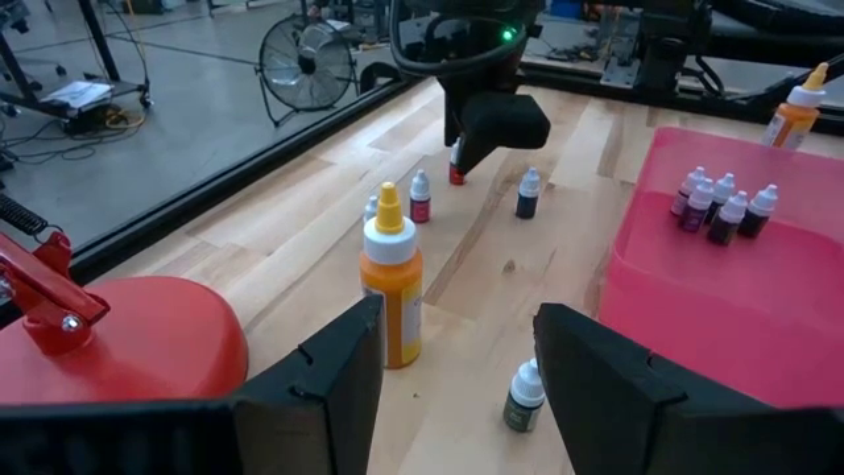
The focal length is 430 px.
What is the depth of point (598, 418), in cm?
7.3
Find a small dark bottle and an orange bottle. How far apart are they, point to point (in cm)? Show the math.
Small dark bottle: pixel (760, 209), depth ≈ 36.9 cm
Orange bottle: pixel (391, 256), depth ≈ 22.1 cm
Difference in the image plane ≈ 31.2 cm
Depth difference = 36.9 - 22.1 = 14.8 cm
Total distance = √(difference in the image plane² + depth difference²) = √(31.2² + 14.8²) = 34.5 cm
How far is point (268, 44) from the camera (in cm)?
155.0
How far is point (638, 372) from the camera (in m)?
0.066
